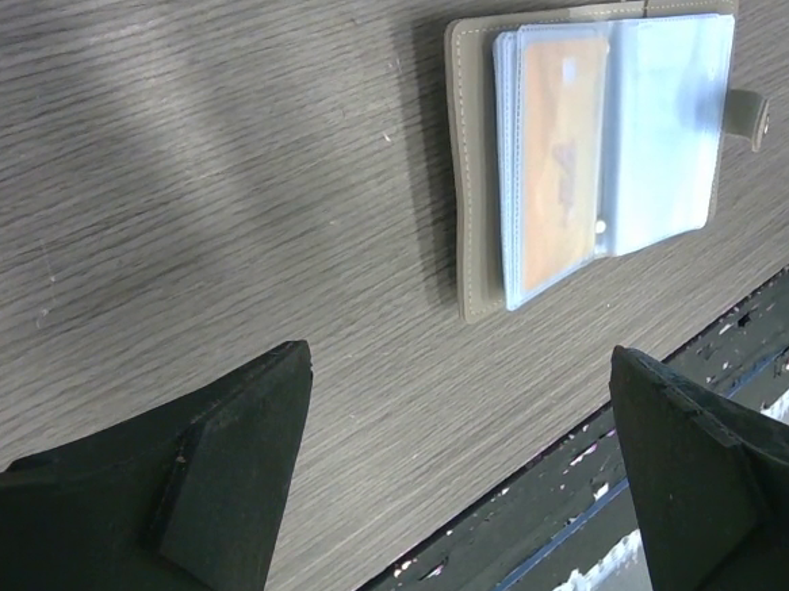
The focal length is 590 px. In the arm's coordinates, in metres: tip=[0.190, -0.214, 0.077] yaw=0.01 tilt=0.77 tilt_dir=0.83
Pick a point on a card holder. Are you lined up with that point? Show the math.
Card holder: at (600, 157)
Spot straight below the gripper: (351, 281)
Offset right in the image ≈ 0.101 m
Offset up in the image ≈ 0.036 m
Image right, in the arm's axes = (cos(yaw), sin(yaw)) = (cos(0.01), sin(0.01)) = (1.000, 0.010)
Image up, in the arm's axes = (-sin(yaw), cos(yaw)) = (-0.010, 1.000)
Move = offset right * image right + offset up * image up = 0.101 * (1.000, 0.010) + 0.036 * (-0.010, 1.000) = (0.101, 0.037) m
Goal = tip + move = (0.190, -0.214) + (0.101, 0.037) = (0.291, -0.177) m
Distance to move = sqrt(0.101^2 + 0.037^2) = 0.108 m
Lined up (within 0.02 m)? 0.108 >= 0.02, so no
